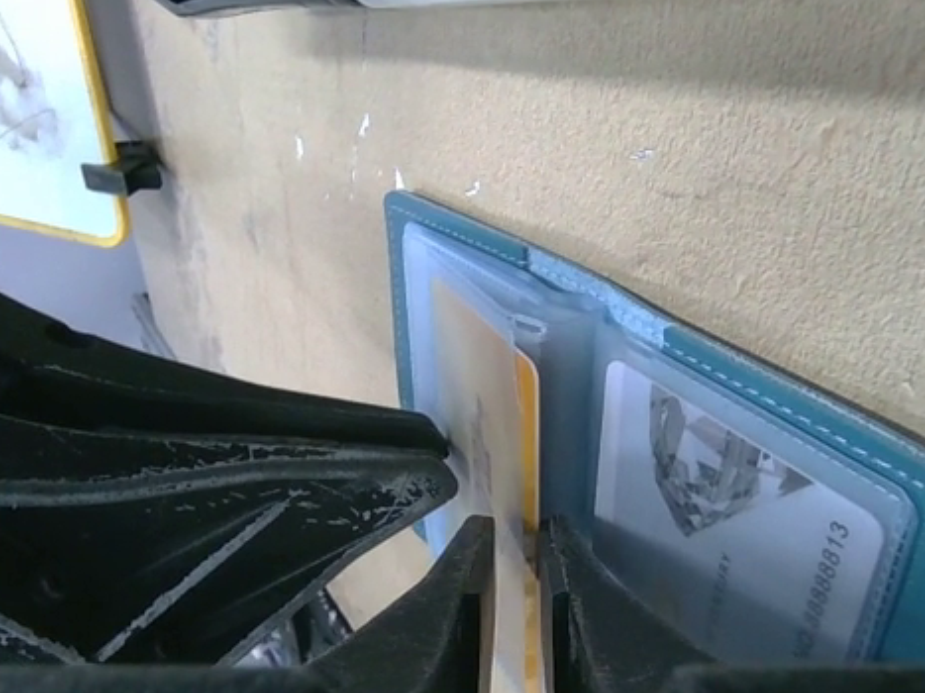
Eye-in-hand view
Q1. Could you estimate how far the pale grey-white credit card is from the fingertips of the gripper (inches)? Tell me briefly.
A1. About 1.9 inches from the pale grey-white credit card.

